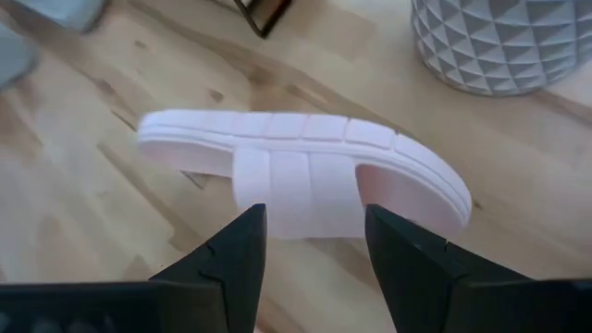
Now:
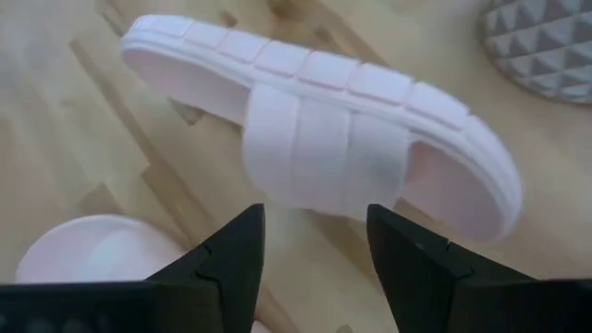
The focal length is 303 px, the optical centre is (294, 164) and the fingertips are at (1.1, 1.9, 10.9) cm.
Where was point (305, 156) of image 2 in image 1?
[282, 193]
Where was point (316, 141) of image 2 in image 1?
[287, 180]
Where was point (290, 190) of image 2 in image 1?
[281, 224]
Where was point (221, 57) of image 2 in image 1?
[208, 134]
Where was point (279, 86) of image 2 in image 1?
[253, 146]
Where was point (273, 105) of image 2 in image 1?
[251, 161]
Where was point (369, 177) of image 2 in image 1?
[333, 201]
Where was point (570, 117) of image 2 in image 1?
[510, 109]
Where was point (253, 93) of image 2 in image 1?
[235, 155]
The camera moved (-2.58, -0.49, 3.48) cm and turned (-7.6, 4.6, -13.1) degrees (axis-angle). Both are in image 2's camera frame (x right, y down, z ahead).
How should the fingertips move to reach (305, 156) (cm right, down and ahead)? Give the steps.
Match in image 1: (282, 193)
Lens distortion: small
With the camera's turn undone = (282, 193) rotated by (7.6, -4.6, 13.1) degrees = (256, 147)
Shift in x = 256 - 305 = -49 px
Pixels from centre = 256 - 294 = -38 px
Depth = (focal length * move right - pixels from centre * move ahead) / shift = (303 * (-2.58) - (-38) * 3.48) / (-49) = (-781.74 - (-132.24)) / (-49) = -649.5 / (-49) = 13.3 cm
Right of the camera = (x - centre x) * depth / focal length = (305 - 294) * 13.3 / 303 = 0.5 cm
Down from the camera = (y - centre y) * depth / focal length = (156 - 164) * 13.3 / 303 = -0.4 cm
Offset = (right, down, depth) - fingertips = (0.5, -0.4, 13.3) - (1.1, 1.9, 10.9) = (-0.6, -2.3, 2.4) cm
Is that point where the fingertips would close? no
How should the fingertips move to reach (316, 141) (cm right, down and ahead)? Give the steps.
Match in image 1: (287, 180)
Lens distortion: small
With the camera's turn undone = (287, 180) rotated by (7.6, -4.6, 13.1) degrees = (264, 135)
Shift in x = 264 - 316 = -52 px
Pixels from centre = 264 - 294 = -30 px
Depth = (focal length * move right - pixels from centre * move ahead) / shift = (303 * (-2.58) - (-30) * 3.48) / (-52) = (-781.74 - (-104.4)) / (-52) = -677.34 / (-52) = 13.0 cm
Right of the camera = (x - centre x) * depth / focal length = (316 - 294) * 13.0 / 303 = 0.9 cm
Down from the camera = (y - centre y) * depth / focal length = (141 - 164) * 13.0 / 303 = -1.0 cm
Offset = (right, down, depth) - fingertips = (0.9, -1.0, 13.0) - (1.1, 1.9, 10.9) = (-0.2, -2.9, 2.1) cm
Is that point where the fingertips would close? no
